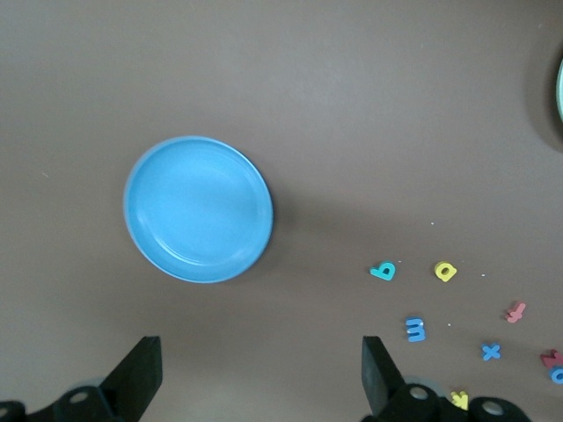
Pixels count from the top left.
the camera and the blue plate at (198, 209) less than 9.6 inches apart?
A) Yes
B) No
Answer: B) No
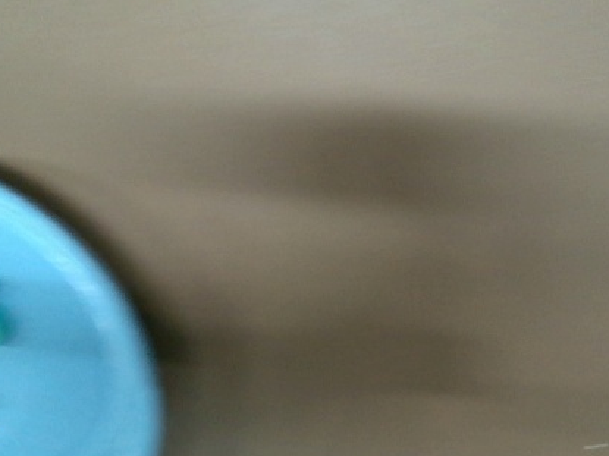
the camera and the point at (65, 8) less than 10 inches apart?
A) Yes
B) No
Answer: A) Yes
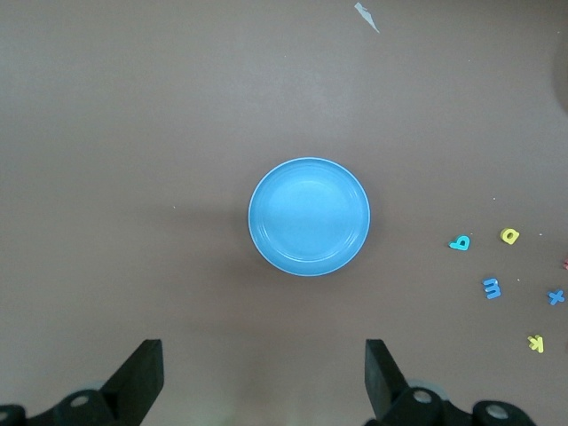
the camera and the point at (182, 222) less than 54 inches apart?
A) No
B) Yes
Answer: B) Yes
